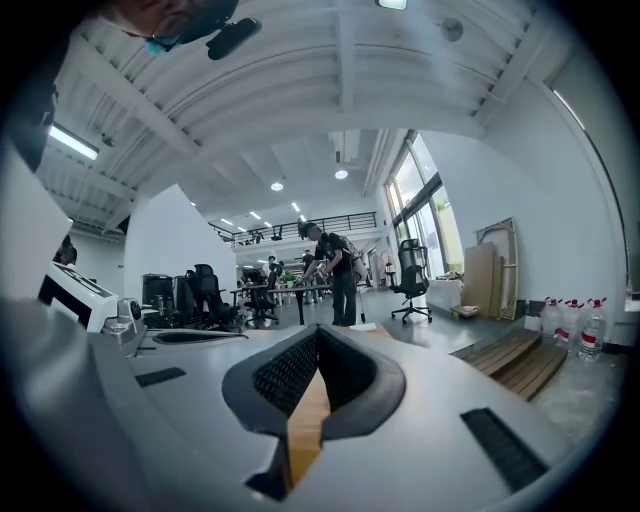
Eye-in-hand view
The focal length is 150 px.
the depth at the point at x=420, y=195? ~129.2 inches
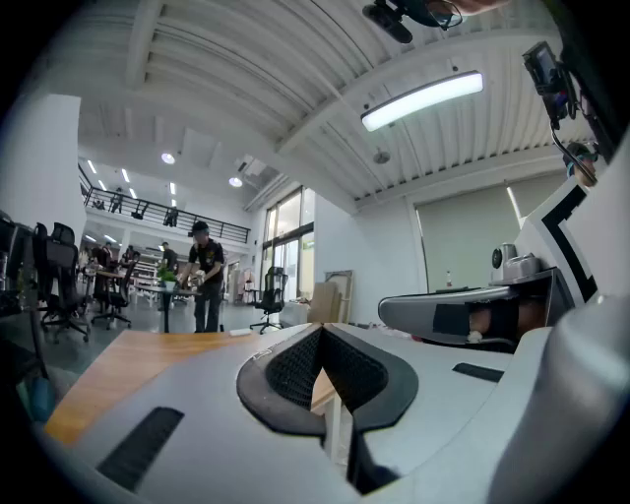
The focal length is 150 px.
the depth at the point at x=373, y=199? ~104.3 inches
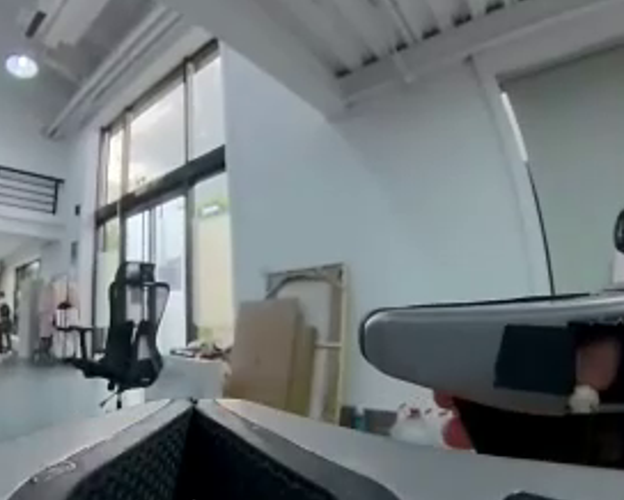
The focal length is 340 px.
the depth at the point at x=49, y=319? ~155.0 inches
